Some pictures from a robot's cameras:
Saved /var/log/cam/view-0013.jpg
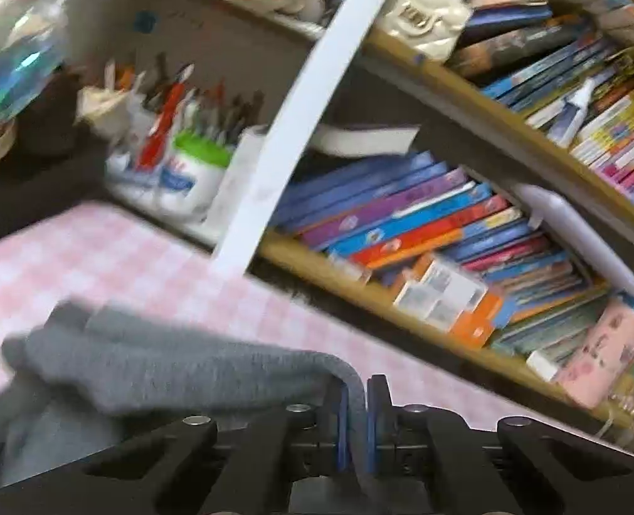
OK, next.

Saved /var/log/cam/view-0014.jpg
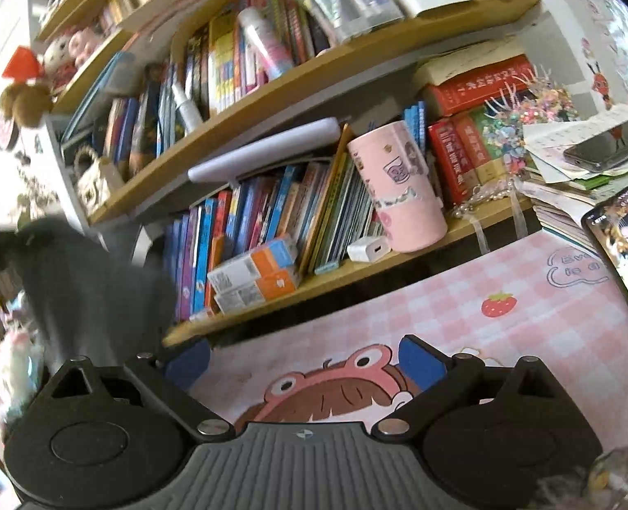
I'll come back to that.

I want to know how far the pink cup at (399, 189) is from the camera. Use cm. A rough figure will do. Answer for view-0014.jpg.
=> I'd say 35 centimetres.
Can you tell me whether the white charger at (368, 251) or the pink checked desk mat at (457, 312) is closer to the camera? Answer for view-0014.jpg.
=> The pink checked desk mat, it seems.
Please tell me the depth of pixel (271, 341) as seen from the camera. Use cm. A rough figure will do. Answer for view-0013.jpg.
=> Pixel (271, 341) sits about 44 centimetres away.
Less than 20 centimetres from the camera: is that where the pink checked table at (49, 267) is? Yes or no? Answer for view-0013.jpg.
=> no
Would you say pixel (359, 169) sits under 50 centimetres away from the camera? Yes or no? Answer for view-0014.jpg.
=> yes
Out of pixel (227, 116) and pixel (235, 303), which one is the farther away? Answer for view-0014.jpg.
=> That would be pixel (235, 303).
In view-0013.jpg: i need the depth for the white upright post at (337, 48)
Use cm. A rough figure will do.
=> The white upright post at (337, 48) sits about 46 centimetres away.
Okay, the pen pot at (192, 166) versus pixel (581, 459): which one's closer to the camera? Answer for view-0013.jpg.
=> Pixel (581, 459), by the look of it.
